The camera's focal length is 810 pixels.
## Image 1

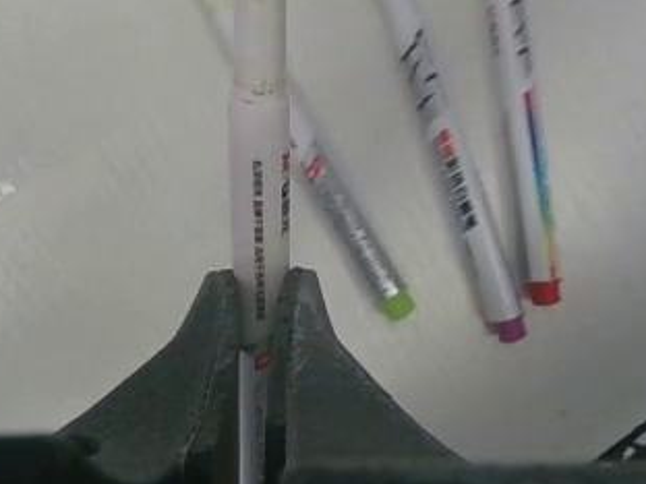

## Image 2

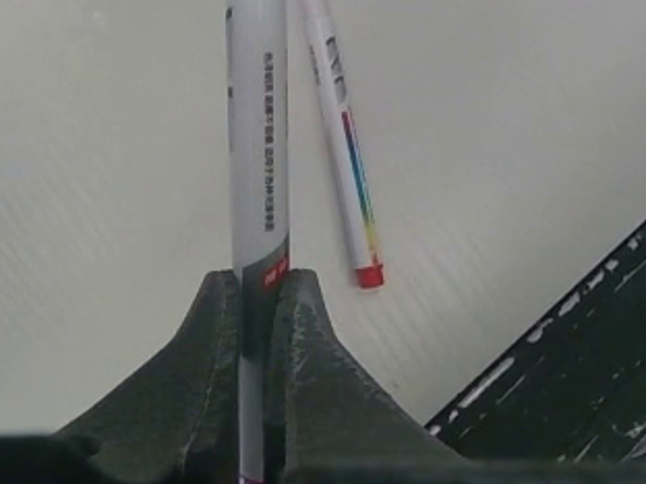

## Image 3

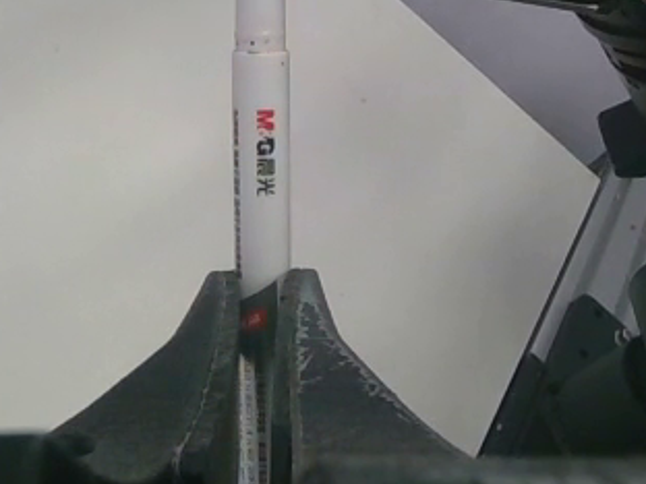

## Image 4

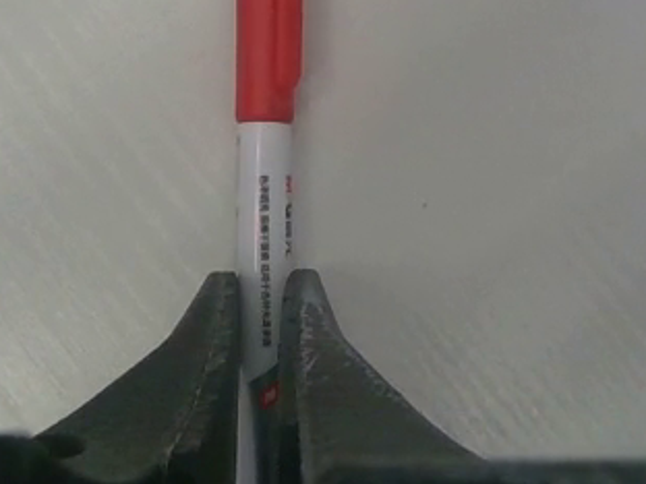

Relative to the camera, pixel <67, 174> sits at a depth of 15.0cm.
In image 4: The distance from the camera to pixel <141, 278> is 15.2cm.
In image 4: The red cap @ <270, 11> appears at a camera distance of 13.9cm.
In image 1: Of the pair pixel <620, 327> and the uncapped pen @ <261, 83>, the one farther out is pixel <620, 327>.
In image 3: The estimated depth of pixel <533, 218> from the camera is 55.1cm.
